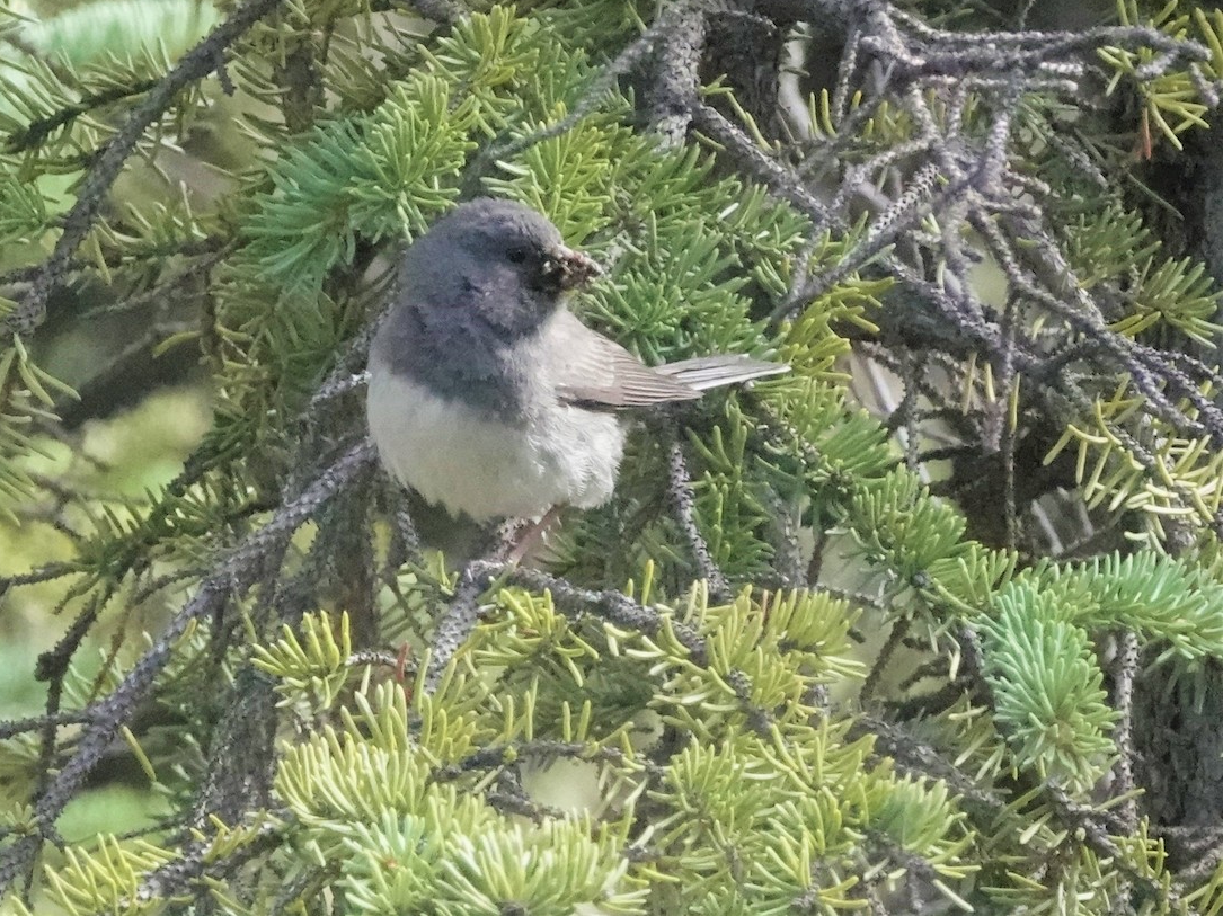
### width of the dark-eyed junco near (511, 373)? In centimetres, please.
6.1 centimetres.

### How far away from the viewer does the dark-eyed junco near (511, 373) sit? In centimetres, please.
44.3 centimetres.

